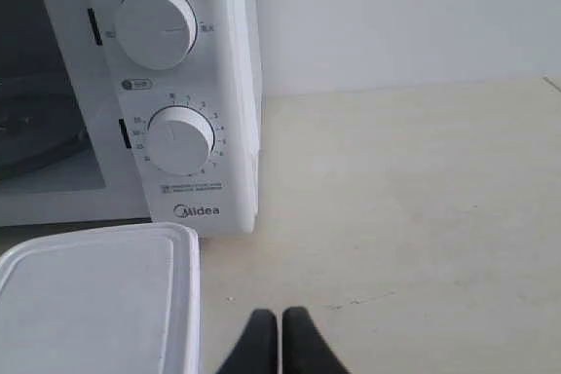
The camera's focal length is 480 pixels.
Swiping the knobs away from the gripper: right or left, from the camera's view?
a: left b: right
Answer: a
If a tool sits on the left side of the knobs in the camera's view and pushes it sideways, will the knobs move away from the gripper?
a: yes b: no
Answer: b
